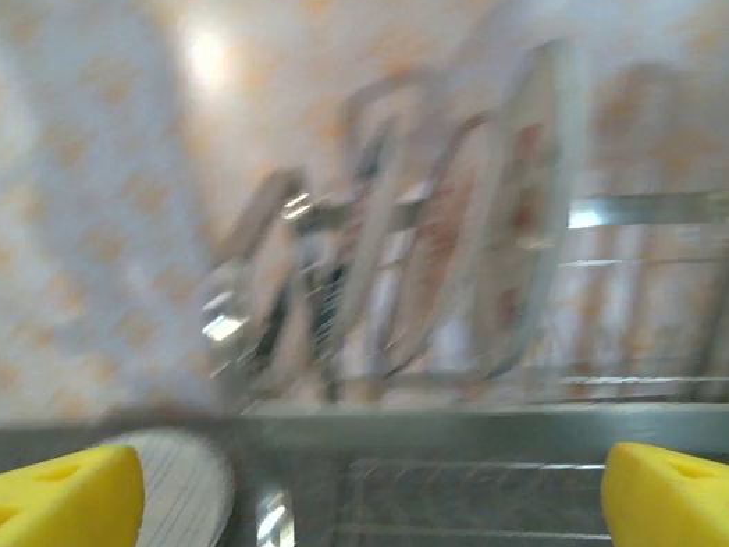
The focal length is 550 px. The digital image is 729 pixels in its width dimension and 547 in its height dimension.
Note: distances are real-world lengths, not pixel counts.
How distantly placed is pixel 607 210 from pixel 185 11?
420mm

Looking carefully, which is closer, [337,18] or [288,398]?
[288,398]

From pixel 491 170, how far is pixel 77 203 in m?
0.508

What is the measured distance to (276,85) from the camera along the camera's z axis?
0.532 metres

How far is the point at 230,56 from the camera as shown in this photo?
20.42 inches

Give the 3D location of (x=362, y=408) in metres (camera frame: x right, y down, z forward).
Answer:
(-0.001, 0.067, 0.273)

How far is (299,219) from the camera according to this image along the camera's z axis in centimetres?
47.7

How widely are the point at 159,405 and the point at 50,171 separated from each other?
0.353m

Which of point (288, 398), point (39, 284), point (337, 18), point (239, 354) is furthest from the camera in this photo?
point (39, 284)

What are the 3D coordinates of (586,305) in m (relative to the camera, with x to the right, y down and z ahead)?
(0.269, 0.039, 0.656)

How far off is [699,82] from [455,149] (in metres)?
0.239

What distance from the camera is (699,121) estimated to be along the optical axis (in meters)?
0.531

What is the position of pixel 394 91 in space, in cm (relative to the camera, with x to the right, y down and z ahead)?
(2.9, -17.9, 52.9)

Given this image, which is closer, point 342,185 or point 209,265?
point 342,185

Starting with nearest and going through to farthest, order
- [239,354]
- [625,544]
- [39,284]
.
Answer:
[625,544] → [239,354] → [39,284]

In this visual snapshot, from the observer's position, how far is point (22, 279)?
0.669 m

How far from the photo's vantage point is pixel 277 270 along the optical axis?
0.649 metres

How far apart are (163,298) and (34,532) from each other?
0.644 metres

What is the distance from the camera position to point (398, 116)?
0.543m

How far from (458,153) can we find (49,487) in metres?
0.528

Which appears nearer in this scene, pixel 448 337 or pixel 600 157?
pixel 600 157

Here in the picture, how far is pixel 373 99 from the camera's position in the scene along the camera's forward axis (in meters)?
0.534

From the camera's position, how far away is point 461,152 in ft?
1.836
